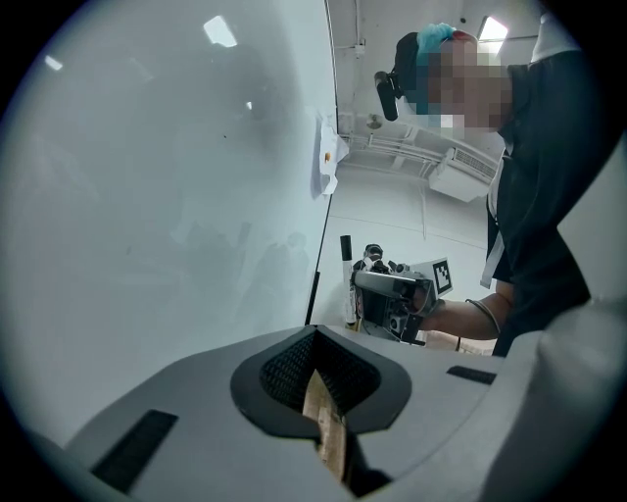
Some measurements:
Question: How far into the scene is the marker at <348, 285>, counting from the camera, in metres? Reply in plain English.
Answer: The marker at <348, 285> is at a depth of 0.233 m.

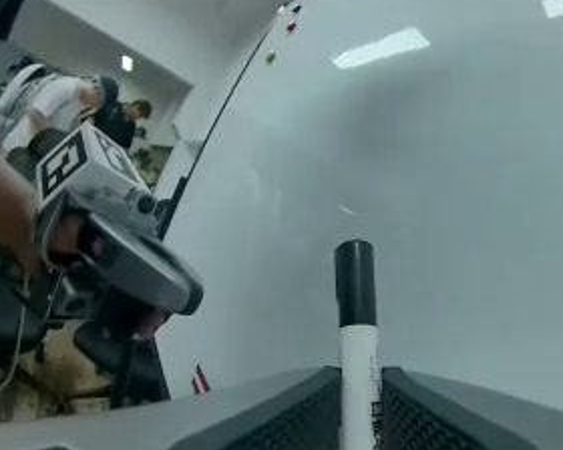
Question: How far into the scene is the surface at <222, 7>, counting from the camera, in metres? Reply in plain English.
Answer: The surface at <222, 7> is at a depth of 2.778 m.

